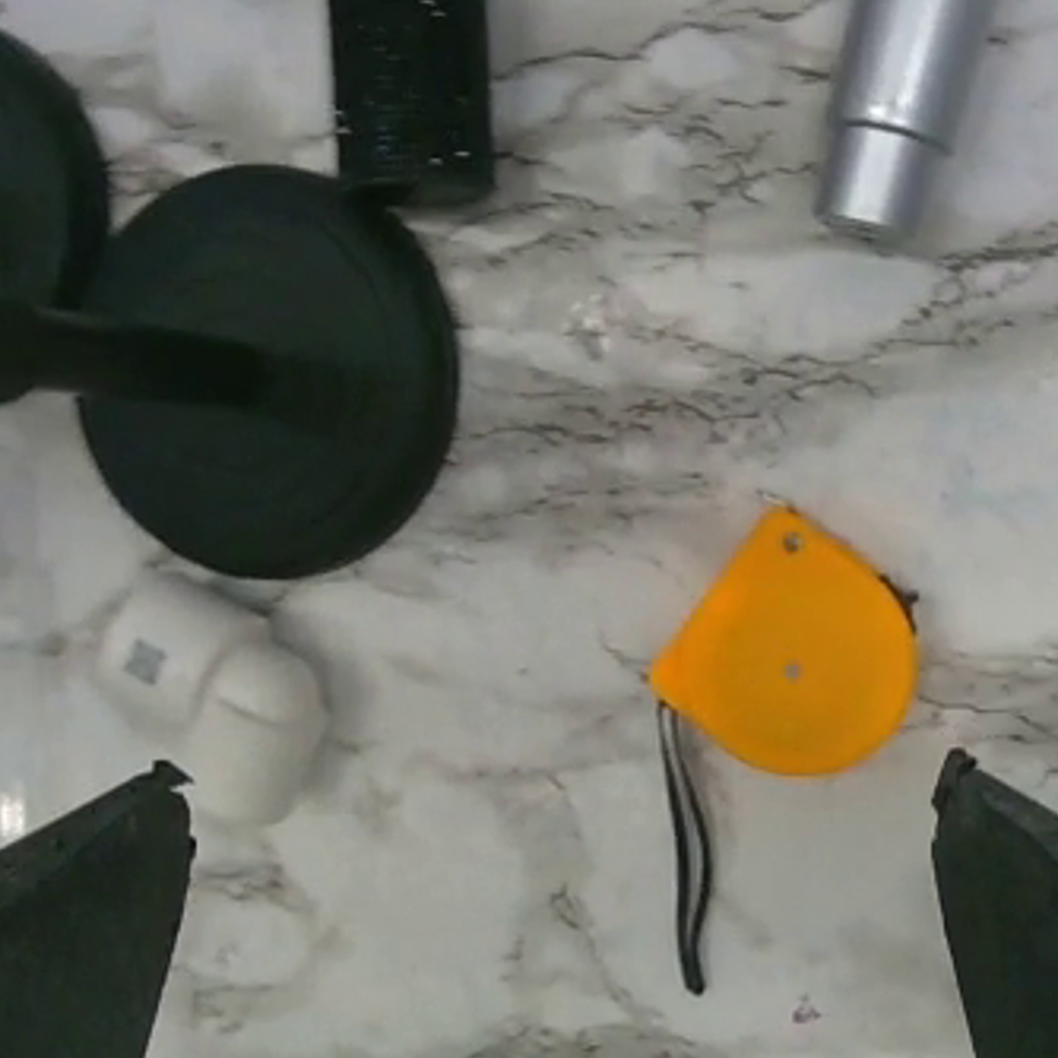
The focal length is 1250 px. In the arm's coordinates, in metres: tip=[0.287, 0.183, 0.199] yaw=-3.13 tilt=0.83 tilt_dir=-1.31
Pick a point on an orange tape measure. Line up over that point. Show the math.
Orange tape measure: pixel (793, 650)
Where the gripper would land: (758, 670)
Gap right in the picture: about 0.009 m
Gap up in the picture: about 0.005 m
Picture right, in the arm's axes = (cos(yaw), sin(yaw)) = (cos(-3.13), sin(-3.13)) = (-1.000, -0.012)
Picture up, in the arm's axes = (-sin(yaw), cos(yaw)) = (0.012, -1.000)
Move = gap right * picture right + gap up * picture up = 0.009 * (-1.000, -0.012) + 0.005 * (0.012, -1.000) = (-0.009, -0.005) m
New position = tip + move = (0.287, 0.183) + (-0.009, -0.005) = (0.278, 0.178) m
Length of the move = sqrt((-0.009)^2 + (-0.005)^2) = 0.010 m
Already lined up (within 0.02 m)? 0.010 < 0.02, so yes
